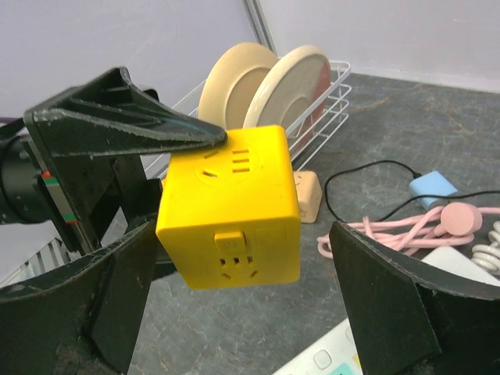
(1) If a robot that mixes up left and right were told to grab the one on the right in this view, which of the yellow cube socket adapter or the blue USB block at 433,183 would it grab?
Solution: the yellow cube socket adapter
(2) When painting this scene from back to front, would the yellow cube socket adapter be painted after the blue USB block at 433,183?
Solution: yes
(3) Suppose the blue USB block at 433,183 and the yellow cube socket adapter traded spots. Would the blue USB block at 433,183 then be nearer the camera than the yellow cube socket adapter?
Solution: yes
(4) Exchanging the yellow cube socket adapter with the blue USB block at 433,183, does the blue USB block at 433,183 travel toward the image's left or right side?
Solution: left
